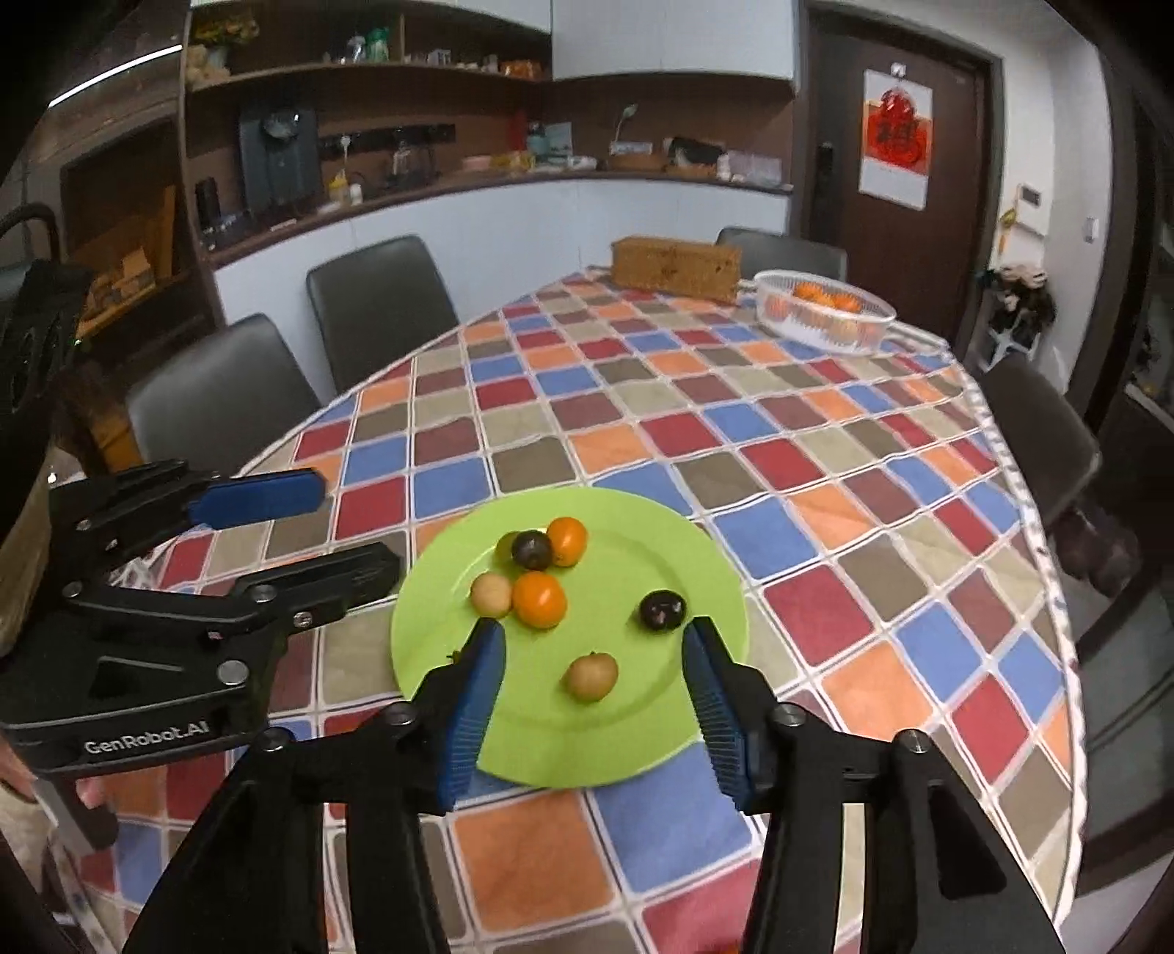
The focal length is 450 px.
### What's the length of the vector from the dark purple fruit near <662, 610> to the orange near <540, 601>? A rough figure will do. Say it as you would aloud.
Seventy-two millimetres.

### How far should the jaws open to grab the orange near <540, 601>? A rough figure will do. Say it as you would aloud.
Thirty-three millimetres.

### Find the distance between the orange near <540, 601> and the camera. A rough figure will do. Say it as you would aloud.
Two hundred sixty-five millimetres.

